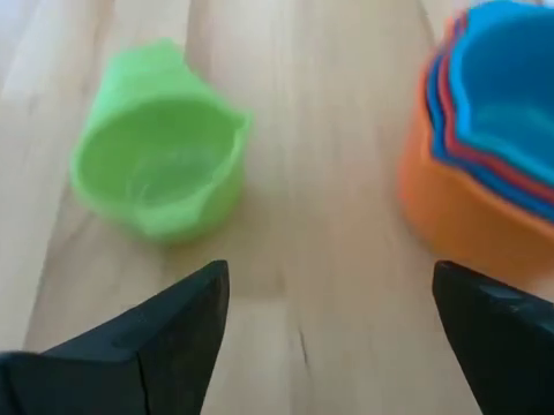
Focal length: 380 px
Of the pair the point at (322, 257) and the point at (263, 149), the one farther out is the point at (263, 149).
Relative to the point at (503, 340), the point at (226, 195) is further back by 7 cm.
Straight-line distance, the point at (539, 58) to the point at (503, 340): 9 cm.
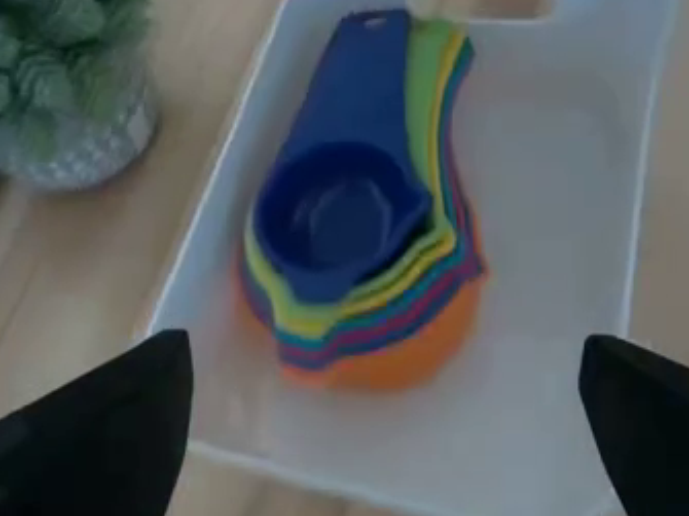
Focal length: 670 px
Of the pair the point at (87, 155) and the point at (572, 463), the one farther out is the point at (87, 155).
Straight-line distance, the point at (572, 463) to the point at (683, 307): 7 cm.
